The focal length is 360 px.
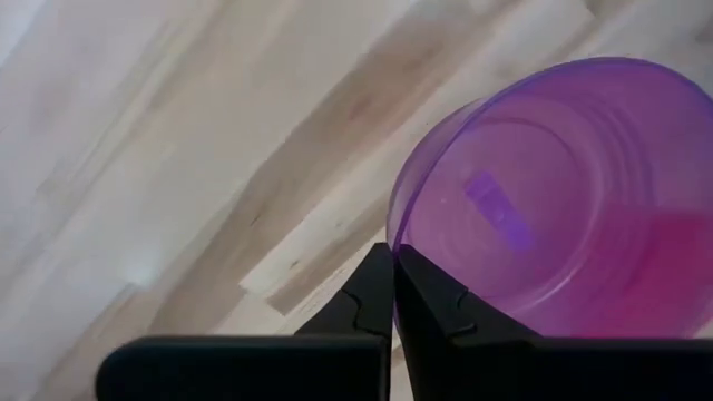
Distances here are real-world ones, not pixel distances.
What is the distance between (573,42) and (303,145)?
17.3 centimetres

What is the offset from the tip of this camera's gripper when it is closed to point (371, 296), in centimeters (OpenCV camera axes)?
(-0.8, -0.1, -3.8)

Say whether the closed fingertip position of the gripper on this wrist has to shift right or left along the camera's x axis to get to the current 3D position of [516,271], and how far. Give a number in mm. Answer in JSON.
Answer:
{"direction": "right", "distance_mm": 55}

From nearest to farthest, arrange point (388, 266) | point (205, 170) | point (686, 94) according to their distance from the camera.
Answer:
1. point (388, 266)
2. point (686, 94)
3. point (205, 170)

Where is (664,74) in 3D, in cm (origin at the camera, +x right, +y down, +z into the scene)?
(9.3, -4.0, 10.8)

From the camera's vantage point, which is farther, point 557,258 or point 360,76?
point 360,76

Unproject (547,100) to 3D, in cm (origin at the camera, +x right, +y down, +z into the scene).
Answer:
(6.5, -3.6, 12.4)

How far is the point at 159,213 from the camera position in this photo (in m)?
0.231

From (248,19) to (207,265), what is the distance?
15.9cm

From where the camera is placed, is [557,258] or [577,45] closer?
[557,258]

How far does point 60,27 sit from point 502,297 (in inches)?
10.03

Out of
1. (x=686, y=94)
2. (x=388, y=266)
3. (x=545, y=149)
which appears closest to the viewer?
(x=388, y=266)

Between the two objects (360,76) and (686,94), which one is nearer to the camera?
(686,94)

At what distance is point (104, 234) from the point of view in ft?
0.764

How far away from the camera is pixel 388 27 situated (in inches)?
7.92

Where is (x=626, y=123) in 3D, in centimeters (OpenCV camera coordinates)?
(9.2, -2.8, 12.3)

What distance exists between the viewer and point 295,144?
8.74 inches

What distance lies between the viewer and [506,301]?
0.493 feet

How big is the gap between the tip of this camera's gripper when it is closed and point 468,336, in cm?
5.3

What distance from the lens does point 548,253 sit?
150 millimetres

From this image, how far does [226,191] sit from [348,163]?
0.260ft

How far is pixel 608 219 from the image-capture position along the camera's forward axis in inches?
5.62

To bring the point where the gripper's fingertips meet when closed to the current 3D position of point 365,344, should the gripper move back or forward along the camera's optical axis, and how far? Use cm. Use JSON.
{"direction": "back", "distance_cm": 7.4}

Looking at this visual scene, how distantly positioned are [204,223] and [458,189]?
6.77 inches

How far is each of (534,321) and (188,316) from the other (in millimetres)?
232

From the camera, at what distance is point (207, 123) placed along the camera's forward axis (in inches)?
8.34

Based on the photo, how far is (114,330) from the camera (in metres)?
0.263
